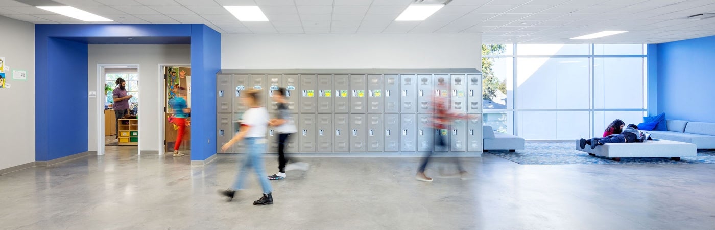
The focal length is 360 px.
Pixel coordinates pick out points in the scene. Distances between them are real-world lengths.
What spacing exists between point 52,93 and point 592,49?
13001mm

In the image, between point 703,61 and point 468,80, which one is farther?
point 703,61

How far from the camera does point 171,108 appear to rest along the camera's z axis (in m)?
7.80

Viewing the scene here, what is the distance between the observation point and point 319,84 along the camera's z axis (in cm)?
728

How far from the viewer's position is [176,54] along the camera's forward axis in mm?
7676

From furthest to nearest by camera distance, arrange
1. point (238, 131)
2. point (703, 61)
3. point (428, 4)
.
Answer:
point (703, 61)
point (238, 131)
point (428, 4)

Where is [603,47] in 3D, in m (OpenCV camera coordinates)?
(7.18, -1.97, 10.49)

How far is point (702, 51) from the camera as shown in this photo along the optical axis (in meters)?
8.72

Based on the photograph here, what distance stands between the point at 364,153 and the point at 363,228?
4202 millimetres

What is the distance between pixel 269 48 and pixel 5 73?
4.22 m

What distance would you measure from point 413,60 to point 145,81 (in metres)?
5.75

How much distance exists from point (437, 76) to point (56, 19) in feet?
22.2

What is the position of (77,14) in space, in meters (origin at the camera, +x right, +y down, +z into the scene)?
(-4.36, -1.57, 5.62)

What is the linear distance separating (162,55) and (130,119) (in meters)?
2.55

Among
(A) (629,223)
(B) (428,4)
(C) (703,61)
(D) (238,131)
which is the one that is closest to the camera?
(A) (629,223)

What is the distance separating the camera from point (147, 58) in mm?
7707

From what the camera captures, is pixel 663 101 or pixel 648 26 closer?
pixel 648 26

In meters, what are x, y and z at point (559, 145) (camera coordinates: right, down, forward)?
(5.15, 0.77, 9.16)

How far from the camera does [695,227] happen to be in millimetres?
3221

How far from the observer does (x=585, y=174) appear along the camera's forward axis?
18.2 feet

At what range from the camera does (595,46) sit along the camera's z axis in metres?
10.4

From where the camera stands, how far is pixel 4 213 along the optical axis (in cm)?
364

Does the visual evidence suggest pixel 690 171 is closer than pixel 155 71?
Yes
